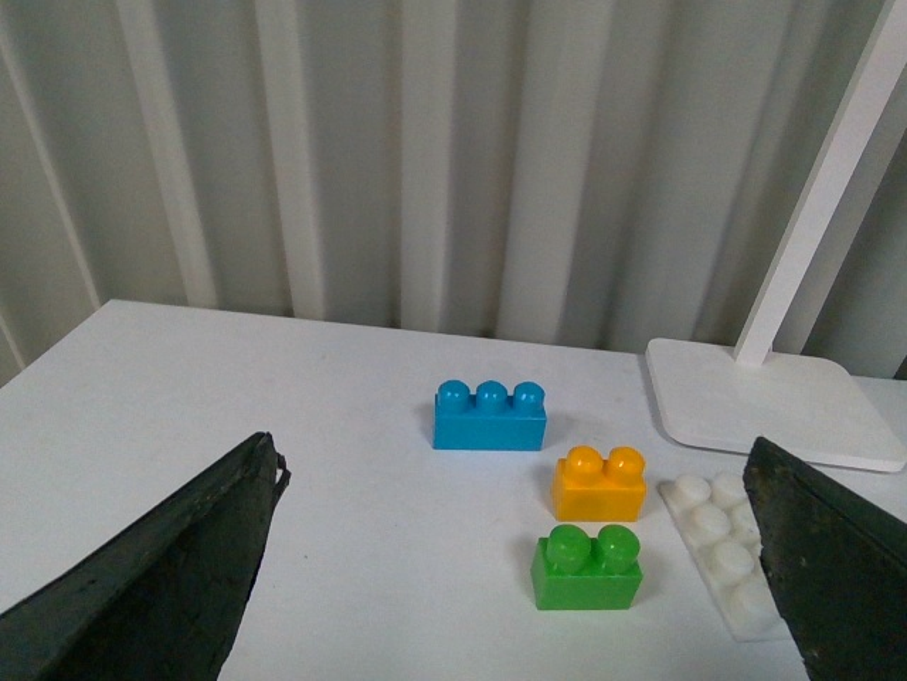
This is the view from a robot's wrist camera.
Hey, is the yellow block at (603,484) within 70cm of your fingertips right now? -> Yep.
